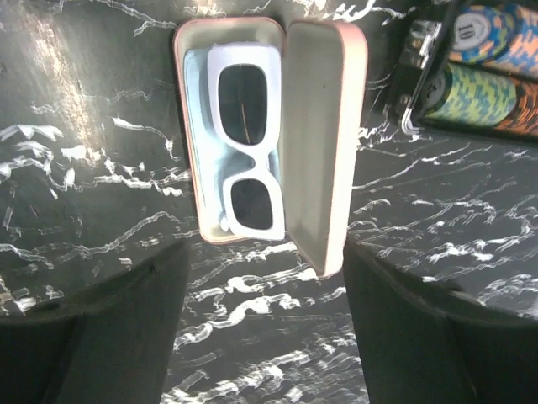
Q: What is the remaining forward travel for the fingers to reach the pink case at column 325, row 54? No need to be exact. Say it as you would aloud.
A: nine centimetres
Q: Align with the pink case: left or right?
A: right
